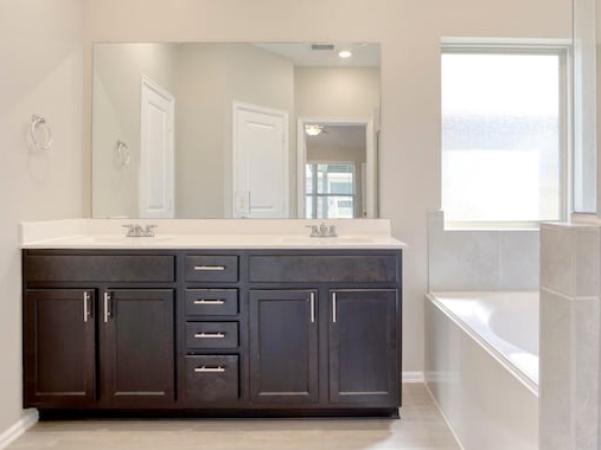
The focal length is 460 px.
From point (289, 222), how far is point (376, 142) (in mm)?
722

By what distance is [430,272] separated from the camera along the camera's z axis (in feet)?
9.13

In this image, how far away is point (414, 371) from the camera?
110 inches

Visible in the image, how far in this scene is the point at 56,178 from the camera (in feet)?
8.53

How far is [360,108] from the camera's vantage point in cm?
279

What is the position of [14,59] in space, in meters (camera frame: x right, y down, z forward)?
(-1.34, -0.78, 2.23)

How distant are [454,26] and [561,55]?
766 millimetres

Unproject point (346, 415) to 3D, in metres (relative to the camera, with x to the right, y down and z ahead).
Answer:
(0.24, 0.96, 2.33)

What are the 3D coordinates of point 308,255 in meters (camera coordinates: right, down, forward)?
(0.04, 0.15, 2.26)

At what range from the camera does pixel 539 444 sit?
3.81 feet

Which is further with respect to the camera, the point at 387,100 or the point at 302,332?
the point at 387,100

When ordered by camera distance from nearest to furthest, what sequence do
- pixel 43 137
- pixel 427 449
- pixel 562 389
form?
pixel 562 389 → pixel 427 449 → pixel 43 137

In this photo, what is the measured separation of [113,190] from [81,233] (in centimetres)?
32

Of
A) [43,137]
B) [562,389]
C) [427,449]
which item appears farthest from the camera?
[43,137]

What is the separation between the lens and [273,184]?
284cm

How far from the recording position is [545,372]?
1.12 metres

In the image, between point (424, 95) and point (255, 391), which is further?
point (424, 95)

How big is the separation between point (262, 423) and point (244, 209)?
1.21 meters

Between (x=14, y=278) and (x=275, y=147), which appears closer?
(x=14, y=278)

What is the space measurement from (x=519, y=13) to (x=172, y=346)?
2.77m

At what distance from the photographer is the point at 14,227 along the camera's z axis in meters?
2.27

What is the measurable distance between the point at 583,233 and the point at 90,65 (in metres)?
2.86

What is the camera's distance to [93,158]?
2888mm
